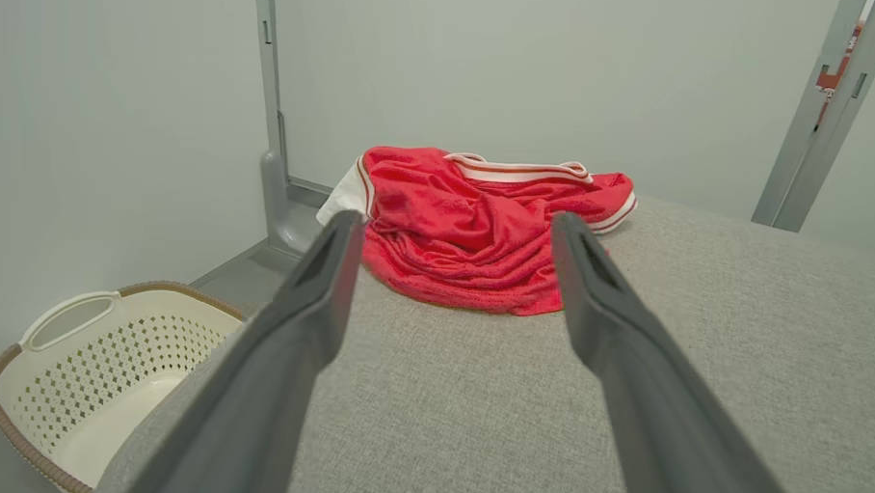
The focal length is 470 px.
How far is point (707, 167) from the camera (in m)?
0.762
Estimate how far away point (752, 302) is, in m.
0.347
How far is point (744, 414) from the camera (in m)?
0.261
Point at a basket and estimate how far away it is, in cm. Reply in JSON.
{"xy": [115, 345], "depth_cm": 61.8}
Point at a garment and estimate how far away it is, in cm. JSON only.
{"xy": [457, 208], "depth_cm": 36.2}
